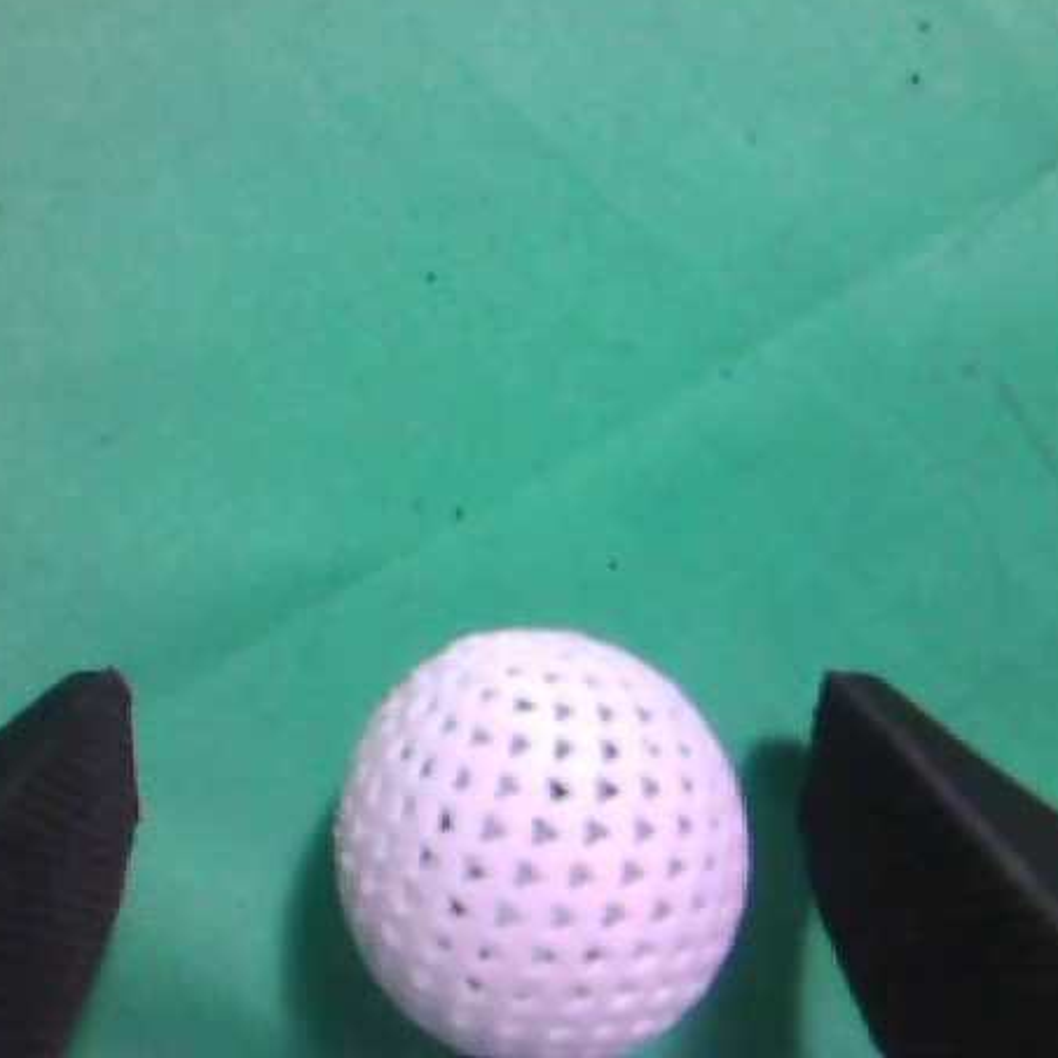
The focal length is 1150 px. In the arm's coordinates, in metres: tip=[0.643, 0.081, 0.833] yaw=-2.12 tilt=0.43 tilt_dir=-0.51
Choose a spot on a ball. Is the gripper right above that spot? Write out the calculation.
Ball: pixel (541, 822)
Spot straight below the gripper: (479, 759)
Gap right in the image ≈ 0.005 m
Gap up in the image ≈ -0.001 m
Image right, in the arm's axes = (cos(yaw), sin(yaw)) = (cos(-2.12), sin(-2.12)) = (-0.522, -0.853)
Image up, in the arm's axes = (-sin(yaw), cos(yaw)) = (0.853, -0.522)
Move = gap right * image right + gap up * image up = 0.005 * (-0.522, -0.853) + (-0.001) * (0.853, -0.522) = (-0.003, -0.004) m
New position = tip + move = (0.643, 0.081) + (-0.003, -0.004) = (0.640, 0.077) m
Distance to move = sqrt((-0.003)^2 + (-0.004)^2) = 0.005 m
Lined up (within 0.02 m)? 0.005 < 0.02, so yes
